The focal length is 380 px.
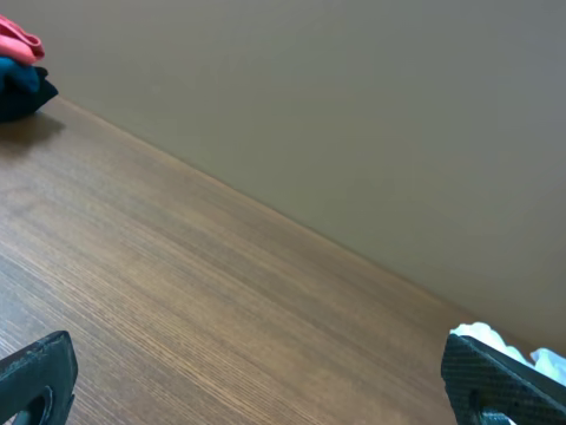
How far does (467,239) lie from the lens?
574 millimetres

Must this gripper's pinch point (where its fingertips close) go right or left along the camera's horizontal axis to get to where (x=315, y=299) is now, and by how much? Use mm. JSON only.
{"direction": "right", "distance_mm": 43}

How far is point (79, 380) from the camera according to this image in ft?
0.861

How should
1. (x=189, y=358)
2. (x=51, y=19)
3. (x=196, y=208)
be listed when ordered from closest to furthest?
(x=189, y=358)
(x=196, y=208)
(x=51, y=19)

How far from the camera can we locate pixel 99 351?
0.947 ft

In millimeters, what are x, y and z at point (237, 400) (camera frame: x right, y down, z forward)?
(-36, 149, 301)

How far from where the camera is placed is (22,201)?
0.407 metres

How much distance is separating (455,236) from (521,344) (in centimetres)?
18.9

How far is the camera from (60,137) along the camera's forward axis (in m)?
0.573

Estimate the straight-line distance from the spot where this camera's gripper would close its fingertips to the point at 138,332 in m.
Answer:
0.263

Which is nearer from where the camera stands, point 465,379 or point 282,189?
point 465,379

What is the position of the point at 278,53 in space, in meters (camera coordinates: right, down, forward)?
(-0.007, -0.238, 0.572)

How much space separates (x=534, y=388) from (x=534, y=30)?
0.527 meters

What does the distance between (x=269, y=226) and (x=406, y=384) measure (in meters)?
0.293

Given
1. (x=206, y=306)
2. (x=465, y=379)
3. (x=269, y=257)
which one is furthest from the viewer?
(x=269, y=257)

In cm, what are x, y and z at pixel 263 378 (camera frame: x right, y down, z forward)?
(-1.7, 14.4, 33.1)

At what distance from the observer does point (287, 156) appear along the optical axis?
0.621 metres

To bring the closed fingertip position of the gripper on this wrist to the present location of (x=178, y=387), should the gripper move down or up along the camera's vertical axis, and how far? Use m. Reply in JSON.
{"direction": "down", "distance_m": 0.100}

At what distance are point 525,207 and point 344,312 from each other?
29.4cm

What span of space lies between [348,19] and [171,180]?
1.144 feet

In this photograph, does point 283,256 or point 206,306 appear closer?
point 206,306

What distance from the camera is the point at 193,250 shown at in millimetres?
458

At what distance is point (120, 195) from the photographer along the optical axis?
49.9 centimetres

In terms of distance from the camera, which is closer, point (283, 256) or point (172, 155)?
point (283, 256)

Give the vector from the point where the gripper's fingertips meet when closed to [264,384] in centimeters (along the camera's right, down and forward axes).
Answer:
(-1.2, 11.2, 23.2)

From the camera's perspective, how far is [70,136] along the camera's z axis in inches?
23.25

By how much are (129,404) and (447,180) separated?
486 mm
